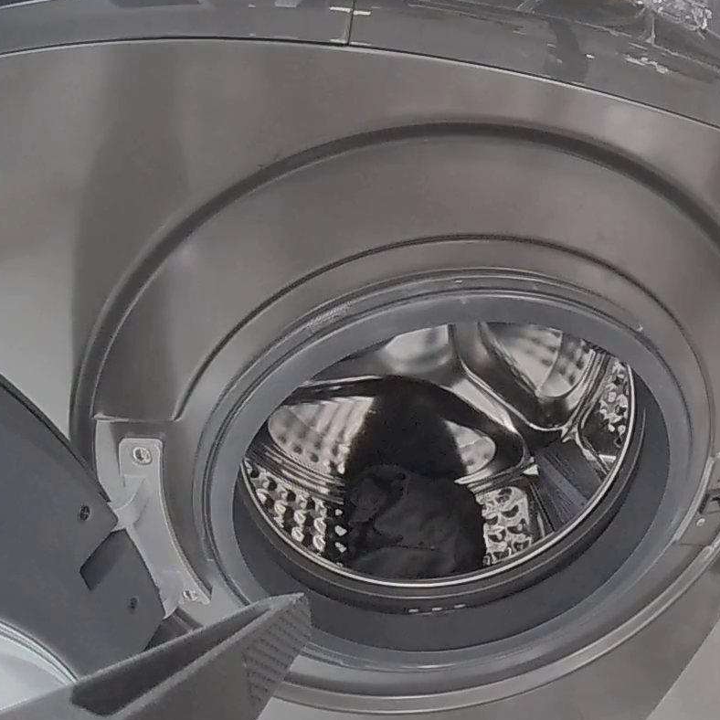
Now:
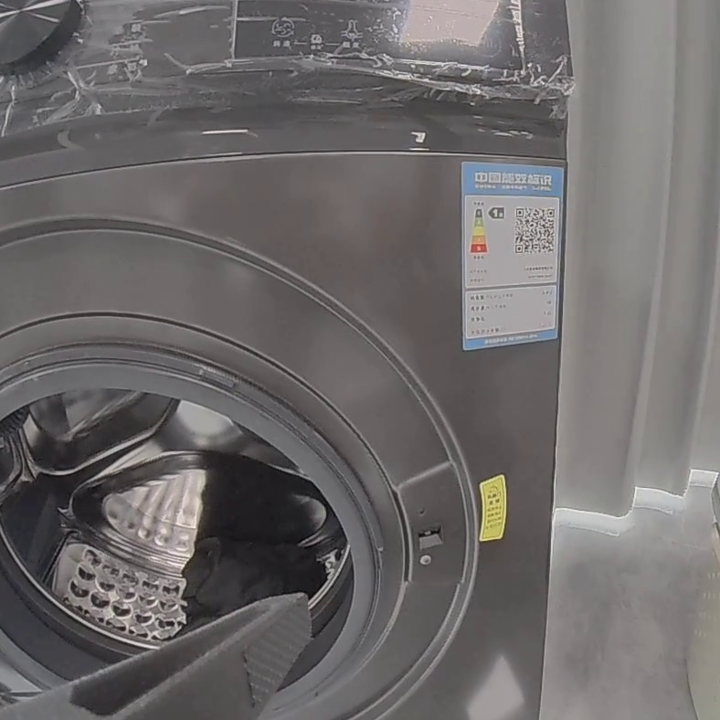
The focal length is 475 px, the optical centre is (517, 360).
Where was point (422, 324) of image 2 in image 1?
out of view
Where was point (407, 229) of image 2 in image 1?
out of view
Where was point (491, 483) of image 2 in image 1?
out of view
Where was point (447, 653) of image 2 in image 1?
[668, 608]
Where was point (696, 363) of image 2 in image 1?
out of view
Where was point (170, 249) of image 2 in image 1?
[659, 204]
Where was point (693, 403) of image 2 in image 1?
out of view
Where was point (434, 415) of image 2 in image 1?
out of view
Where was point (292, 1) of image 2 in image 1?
out of view
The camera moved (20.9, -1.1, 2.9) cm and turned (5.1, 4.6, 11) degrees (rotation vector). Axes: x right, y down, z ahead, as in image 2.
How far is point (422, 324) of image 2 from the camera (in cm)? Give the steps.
In image 1: out of view, so can't triangulate
Depth by eye ≈ 26.8 cm
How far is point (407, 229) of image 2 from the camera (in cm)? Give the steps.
In image 1: out of view, so can't triangulate
Depth by eye ≈ 24.7 cm
